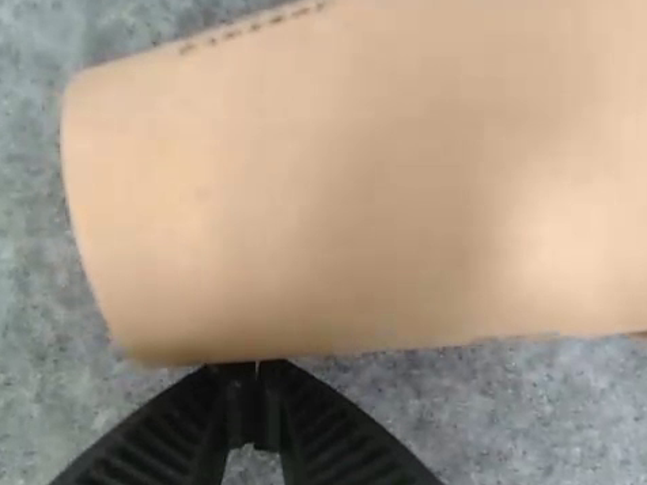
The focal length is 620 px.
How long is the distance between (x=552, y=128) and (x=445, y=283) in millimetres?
24

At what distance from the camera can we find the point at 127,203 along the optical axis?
0.09 m

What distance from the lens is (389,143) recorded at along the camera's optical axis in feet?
0.27

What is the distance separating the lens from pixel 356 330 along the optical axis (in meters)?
0.10

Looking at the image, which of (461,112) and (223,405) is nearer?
(461,112)

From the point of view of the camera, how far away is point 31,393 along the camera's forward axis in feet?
0.43

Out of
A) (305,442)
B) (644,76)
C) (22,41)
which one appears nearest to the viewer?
(644,76)

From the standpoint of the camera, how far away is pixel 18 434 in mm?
131

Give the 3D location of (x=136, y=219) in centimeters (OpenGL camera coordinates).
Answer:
(-2.7, 0.3, -8.7)

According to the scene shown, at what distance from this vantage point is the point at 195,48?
0.315 feet

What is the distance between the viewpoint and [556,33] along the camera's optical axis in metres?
0.08

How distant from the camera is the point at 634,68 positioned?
0.260 feet

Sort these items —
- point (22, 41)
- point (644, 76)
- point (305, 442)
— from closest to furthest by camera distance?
1. point (644, 76)
2. point (305, 442)
3. point (22, 41)

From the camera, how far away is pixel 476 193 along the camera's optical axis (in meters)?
0.08

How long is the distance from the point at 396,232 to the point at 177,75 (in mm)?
40

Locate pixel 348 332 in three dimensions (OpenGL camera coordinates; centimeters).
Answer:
(0.4, -1.4, -9.5)

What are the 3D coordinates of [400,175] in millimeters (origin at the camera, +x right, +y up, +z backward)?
(10, 9, -84)

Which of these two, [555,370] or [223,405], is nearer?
[223,405]

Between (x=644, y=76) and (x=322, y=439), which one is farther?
(x=322, y=439)

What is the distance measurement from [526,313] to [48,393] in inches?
3.96

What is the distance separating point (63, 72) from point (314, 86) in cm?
7.3

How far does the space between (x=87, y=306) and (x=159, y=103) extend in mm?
61
